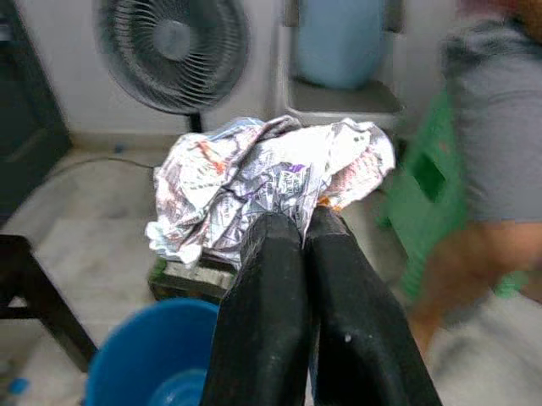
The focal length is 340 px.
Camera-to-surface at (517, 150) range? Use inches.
21.7 inches
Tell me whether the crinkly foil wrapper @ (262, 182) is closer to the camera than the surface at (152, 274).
yes
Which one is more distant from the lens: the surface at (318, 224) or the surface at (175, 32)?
the surface at (175, 32)
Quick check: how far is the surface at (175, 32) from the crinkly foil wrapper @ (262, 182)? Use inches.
21.6 inches
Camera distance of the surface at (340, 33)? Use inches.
42.8 inches
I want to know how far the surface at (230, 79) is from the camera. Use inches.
24.4 inches
